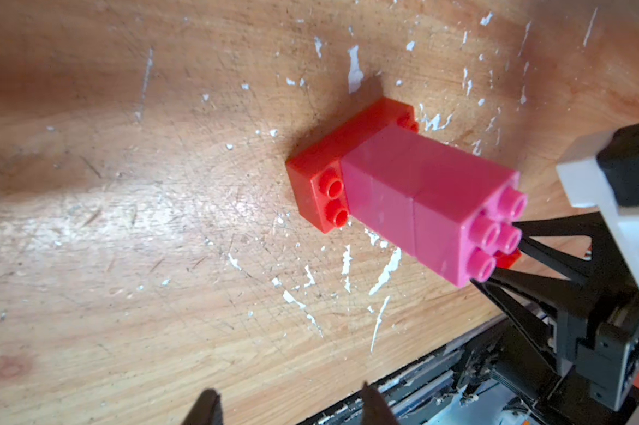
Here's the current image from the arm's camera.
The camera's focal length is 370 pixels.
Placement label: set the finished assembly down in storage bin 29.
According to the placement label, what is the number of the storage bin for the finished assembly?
The finished assembly should be placed in storage bin 29.

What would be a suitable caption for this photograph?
Toy building bricks are joined together on a scratched surface beside a robotic gripper.

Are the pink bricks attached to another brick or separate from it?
Attached to another brick

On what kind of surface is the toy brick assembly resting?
A scratched, wood-look surface

fingertips—the red brick at pixel (326, 155) distance, in m?
Approximately 0.095 meters.

